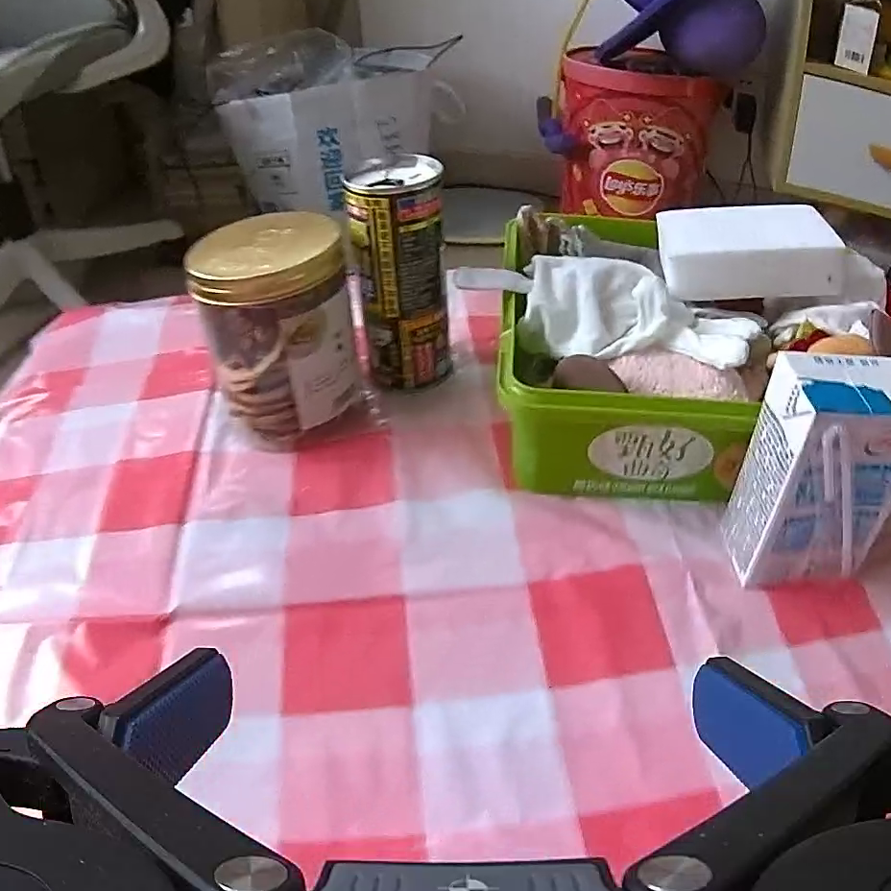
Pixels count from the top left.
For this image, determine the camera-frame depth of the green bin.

approximately 332 millimeters

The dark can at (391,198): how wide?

approximately 45 millimeters

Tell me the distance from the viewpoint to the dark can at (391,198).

approximately 339 millimeters

